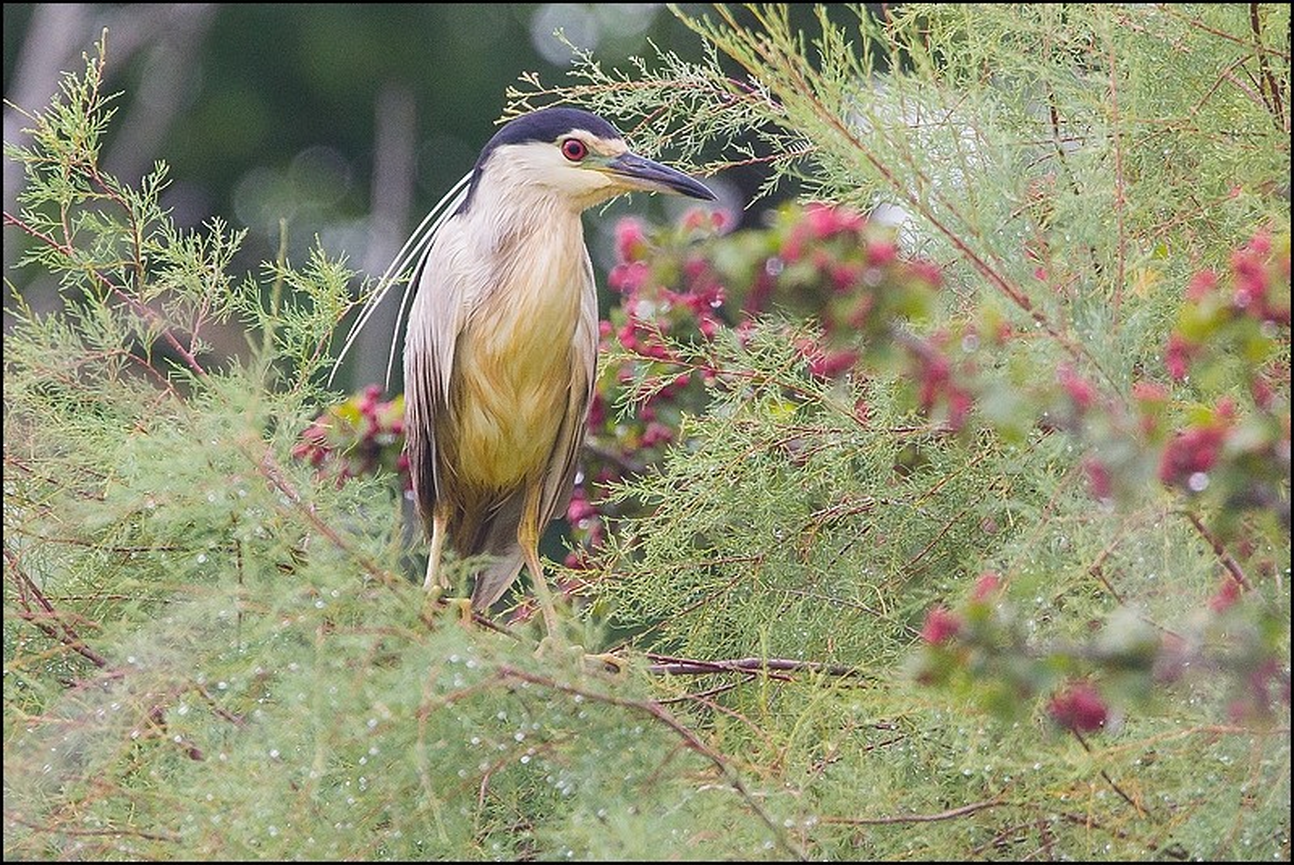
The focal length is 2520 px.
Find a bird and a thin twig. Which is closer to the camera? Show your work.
Bird: pixel (507, 340), depth ≈ 174.3 cm
Thin twig: pixel (743, 666), depth ≈ 142.1 cm
Depths: 142.1 < 174.3
Answer: thin twig
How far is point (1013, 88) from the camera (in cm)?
149.2
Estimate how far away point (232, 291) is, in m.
1.527
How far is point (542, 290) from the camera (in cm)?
173.4
